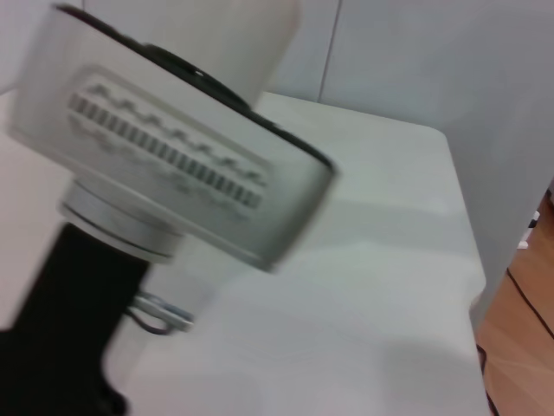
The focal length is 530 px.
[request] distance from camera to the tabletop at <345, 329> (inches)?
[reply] 16.7 in
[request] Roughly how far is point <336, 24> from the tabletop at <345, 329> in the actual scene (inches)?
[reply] 20.4 in
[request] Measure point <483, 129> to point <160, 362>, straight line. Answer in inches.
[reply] 26.1 in
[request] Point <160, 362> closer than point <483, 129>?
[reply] Yes
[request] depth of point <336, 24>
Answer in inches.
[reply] 30.8 in
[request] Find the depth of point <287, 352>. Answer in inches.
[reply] 15.5 in
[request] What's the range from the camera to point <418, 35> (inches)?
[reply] 30.5 in
